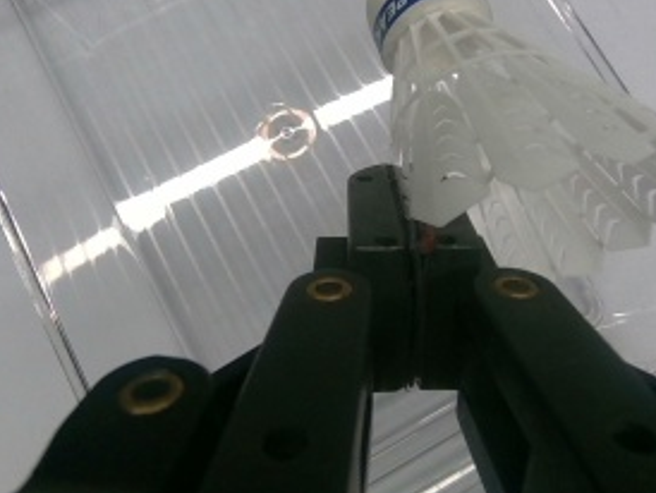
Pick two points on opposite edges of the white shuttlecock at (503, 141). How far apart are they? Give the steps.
Actual size ~ 3.6 cm
Opposite edges: (444, 223), (561, 63)
Size in pixels = sqrt((561 - 444)**2 + (223 - 63)**2) = 198 px
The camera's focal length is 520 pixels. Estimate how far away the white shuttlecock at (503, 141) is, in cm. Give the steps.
Distance = focal length * actual size / size in pixels = 520 * 3.6 / 198 = 9.5 cm
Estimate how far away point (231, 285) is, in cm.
20.6
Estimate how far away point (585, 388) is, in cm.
6.1
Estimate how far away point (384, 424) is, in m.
0.199
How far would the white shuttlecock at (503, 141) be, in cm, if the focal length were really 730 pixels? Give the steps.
Distance = focal length * actual size / size in pixels = 730 * 3.6 / 198 = 13.3 cm
